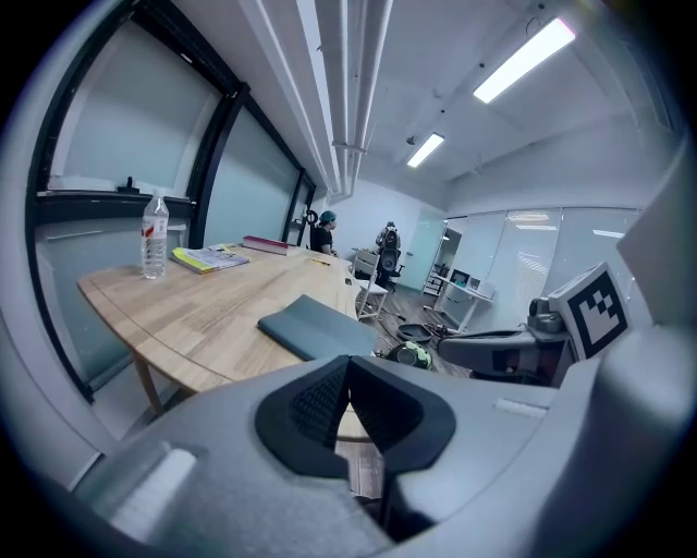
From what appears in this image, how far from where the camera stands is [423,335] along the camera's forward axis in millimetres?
2055

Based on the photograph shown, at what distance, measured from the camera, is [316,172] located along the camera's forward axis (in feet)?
7.75

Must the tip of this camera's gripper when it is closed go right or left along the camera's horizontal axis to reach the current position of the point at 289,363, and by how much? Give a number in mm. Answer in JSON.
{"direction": "left", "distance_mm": 102}

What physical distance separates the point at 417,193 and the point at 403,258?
1.93 metres

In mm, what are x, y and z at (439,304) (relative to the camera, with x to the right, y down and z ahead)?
(2120, 620, 3461)

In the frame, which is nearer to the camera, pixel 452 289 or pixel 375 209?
pixel 452 289

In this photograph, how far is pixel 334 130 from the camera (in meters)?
1.38

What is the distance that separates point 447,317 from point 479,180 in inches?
134.59

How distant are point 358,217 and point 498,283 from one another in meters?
3.45

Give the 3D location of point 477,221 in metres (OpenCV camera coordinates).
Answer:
(2.929, -1.256, 3.022)

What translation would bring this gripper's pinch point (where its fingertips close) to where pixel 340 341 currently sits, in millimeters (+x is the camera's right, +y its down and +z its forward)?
(-21, 75, 207)

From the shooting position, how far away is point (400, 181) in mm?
4061

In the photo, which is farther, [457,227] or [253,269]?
[457,227]

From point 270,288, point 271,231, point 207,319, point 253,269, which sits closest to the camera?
point 207,319

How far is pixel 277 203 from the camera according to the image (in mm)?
1965

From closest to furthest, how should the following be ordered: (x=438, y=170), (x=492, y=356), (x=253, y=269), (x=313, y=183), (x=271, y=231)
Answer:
(x=492, y=356) → (x=253, y=269) → (x=271, y=231) → (x=313, y=183) → (x=438, y=170)

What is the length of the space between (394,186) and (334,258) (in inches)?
150.35

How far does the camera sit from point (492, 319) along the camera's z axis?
211.2 centimetres

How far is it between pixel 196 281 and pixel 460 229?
5.59 meters

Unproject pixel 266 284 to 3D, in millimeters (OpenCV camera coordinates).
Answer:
(-257, 23, 494)

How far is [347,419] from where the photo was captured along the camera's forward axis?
0.18 metres

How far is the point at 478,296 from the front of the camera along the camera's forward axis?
2.12 metres

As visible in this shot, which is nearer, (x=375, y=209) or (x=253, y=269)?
(x=253, y=269)

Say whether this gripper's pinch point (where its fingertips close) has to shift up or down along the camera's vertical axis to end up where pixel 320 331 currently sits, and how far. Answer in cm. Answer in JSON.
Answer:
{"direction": "down", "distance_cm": 5.9}

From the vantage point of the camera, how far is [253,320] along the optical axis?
31.1cm

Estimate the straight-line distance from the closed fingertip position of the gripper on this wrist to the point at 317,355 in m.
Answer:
0.18

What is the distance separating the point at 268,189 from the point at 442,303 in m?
3.88
